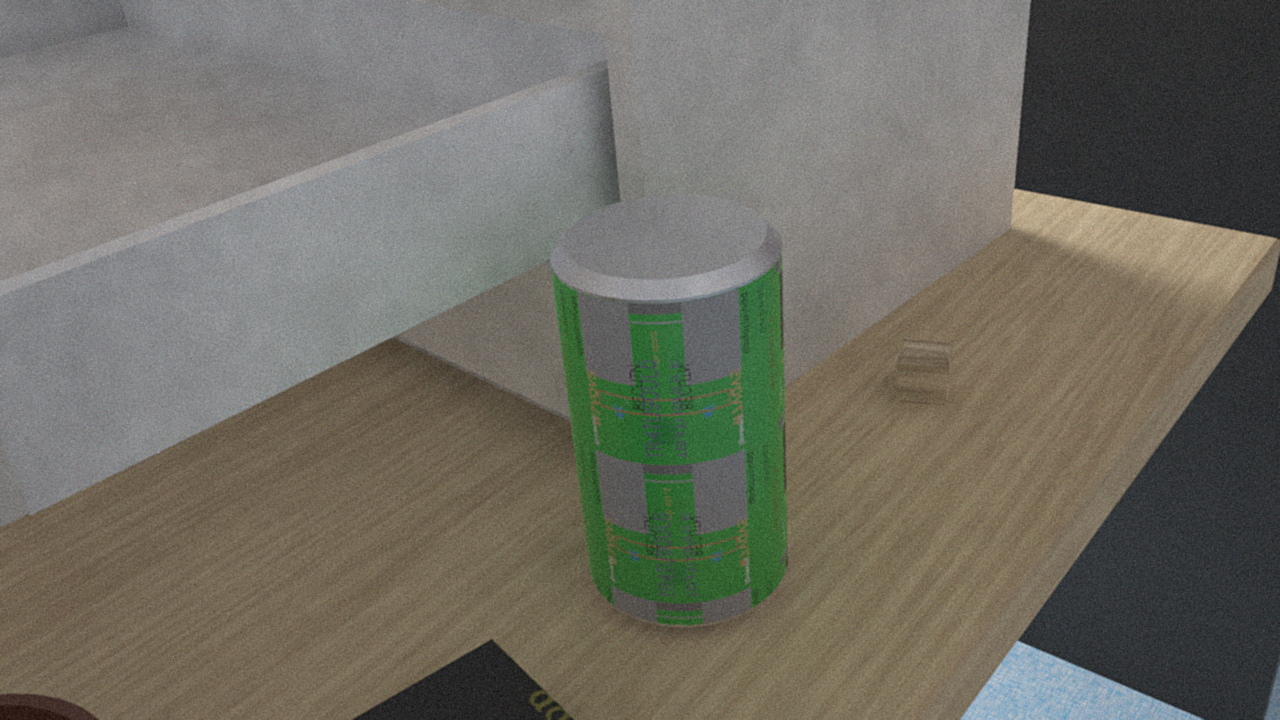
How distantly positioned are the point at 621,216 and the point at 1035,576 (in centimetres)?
18.2

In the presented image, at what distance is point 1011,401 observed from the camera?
462mm

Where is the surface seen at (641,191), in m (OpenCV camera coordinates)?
(0.001, -0.056, 0.386)

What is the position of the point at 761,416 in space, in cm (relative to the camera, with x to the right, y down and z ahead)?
(3.5, 1.6, 33.4)

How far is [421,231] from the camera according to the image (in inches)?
13.67

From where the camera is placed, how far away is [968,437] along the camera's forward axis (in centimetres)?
44.3

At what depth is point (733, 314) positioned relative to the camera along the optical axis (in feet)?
1.02

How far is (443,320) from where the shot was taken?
1.598 feet

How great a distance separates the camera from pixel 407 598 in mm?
389

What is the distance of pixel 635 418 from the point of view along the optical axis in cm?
32.4

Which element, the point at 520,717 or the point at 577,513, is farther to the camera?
the point at 577,513

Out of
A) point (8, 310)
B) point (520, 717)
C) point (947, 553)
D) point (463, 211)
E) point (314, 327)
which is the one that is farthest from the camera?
point (947, 553)

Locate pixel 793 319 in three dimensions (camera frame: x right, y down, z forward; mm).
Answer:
(62, -16, 474)

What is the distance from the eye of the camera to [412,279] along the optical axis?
0.35 metres

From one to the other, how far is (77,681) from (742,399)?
22.8cm

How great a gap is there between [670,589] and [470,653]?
6.4 centimetres

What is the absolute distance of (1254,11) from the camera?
2.726ft

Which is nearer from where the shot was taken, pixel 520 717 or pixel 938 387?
pixel 520 717

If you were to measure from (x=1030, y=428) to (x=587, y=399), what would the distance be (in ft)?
0.66

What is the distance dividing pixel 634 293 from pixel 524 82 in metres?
0.21

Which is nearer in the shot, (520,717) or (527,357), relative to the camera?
(520,717)

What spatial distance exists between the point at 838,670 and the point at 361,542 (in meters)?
0.18

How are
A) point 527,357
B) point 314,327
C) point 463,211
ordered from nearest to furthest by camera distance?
point 314,327
point 463,211
point 527,357
